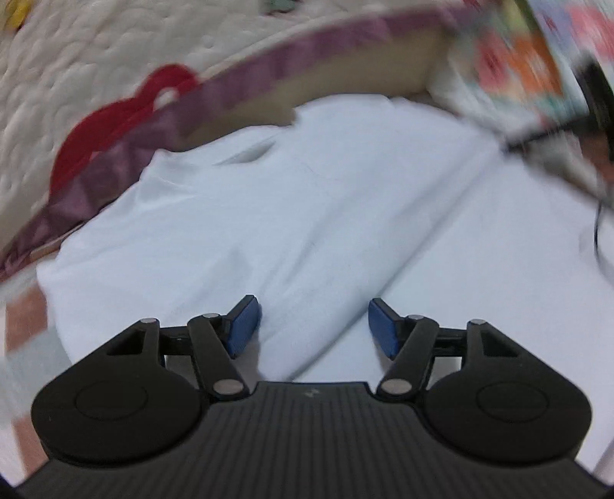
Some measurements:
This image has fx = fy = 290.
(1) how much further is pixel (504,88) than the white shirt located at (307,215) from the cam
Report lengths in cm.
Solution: 29.7 centimeters.
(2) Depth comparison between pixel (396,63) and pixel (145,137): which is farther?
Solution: Pixel (396,63) lies farther out.
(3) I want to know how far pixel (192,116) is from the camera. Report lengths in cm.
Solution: Approximately 25.9 centimeters.
